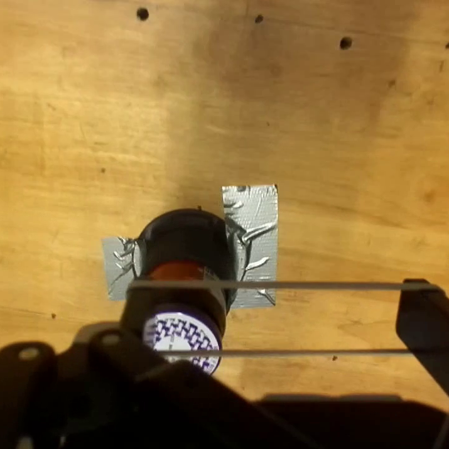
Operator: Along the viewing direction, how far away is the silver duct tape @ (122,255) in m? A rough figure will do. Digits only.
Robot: 0.45
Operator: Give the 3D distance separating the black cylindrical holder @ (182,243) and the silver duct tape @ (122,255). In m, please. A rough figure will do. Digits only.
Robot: 0.08
